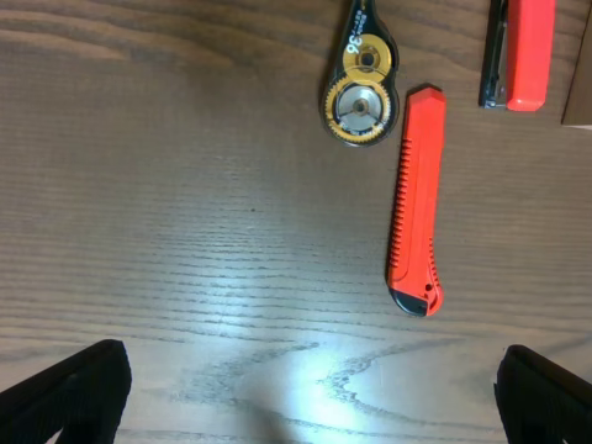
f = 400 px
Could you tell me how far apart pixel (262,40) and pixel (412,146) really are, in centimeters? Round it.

11

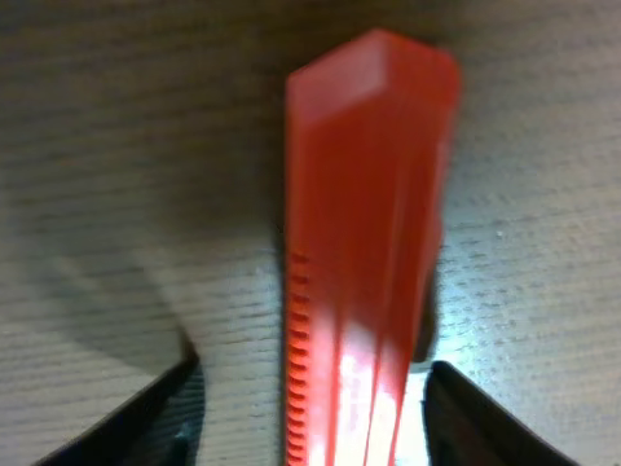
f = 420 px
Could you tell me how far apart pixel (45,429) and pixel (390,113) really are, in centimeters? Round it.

11

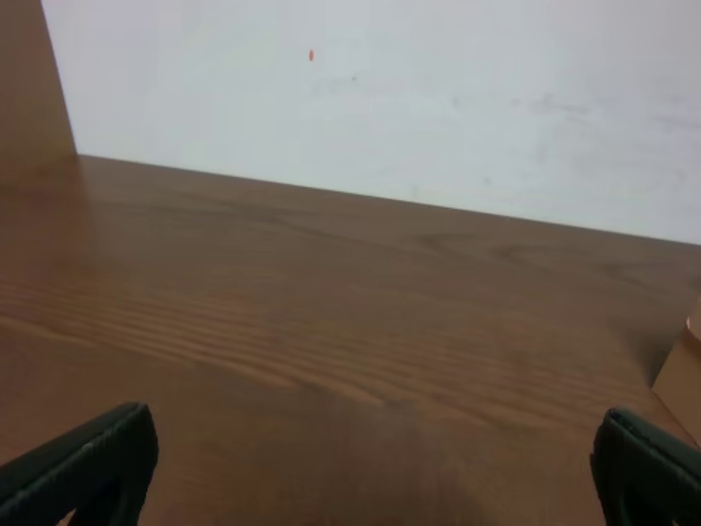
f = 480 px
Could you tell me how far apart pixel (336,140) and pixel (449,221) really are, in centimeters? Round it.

18

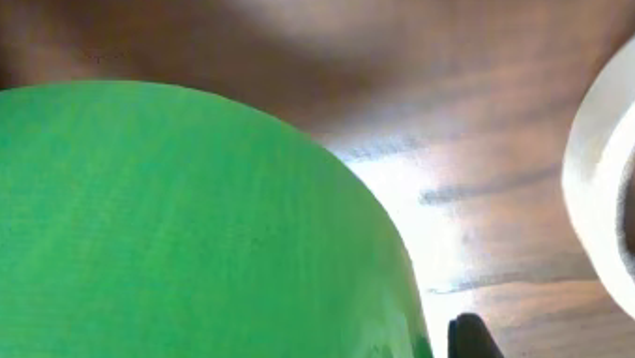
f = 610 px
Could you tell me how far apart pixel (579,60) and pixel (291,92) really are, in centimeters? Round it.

7

